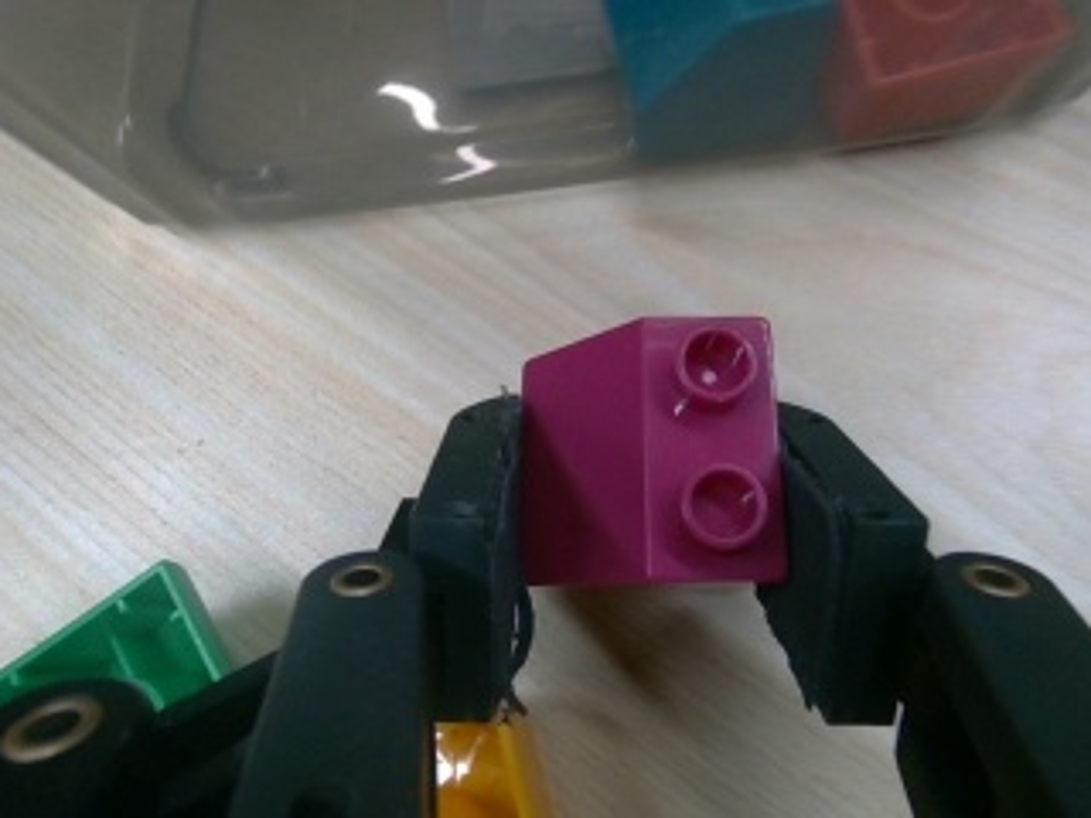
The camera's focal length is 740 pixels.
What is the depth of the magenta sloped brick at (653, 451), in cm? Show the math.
True size ~ 2.9 cm
Endpoints: (651, 318), (656, 580)
Apparent size = sqrt((656 - 651)**2 + (580 - 318)**2) = 262 px
Distance = focal length * true size / apparent size = 740 * 2.9 / 262 = 8.2 cm
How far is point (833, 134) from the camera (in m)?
0.135
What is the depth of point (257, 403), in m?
0.134
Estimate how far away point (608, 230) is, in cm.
14.0
